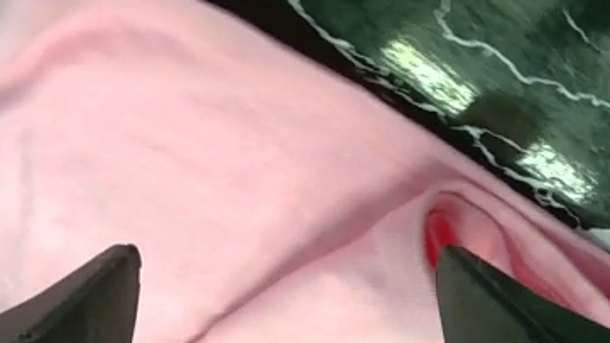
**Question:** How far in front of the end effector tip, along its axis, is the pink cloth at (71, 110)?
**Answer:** 10.4 centimetres.

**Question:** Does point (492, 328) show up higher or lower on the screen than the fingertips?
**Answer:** Lower.

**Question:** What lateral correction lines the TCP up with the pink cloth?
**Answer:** Left 8.4 centimetres.

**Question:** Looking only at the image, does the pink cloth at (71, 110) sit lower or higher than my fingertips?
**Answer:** Higher.

